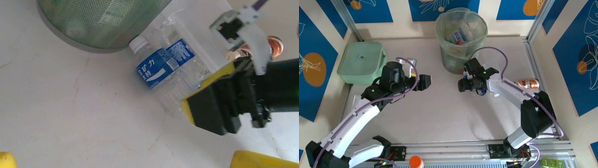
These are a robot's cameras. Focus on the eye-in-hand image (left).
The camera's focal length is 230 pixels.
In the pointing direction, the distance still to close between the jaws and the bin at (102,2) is 243 mm.
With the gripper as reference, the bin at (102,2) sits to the left.
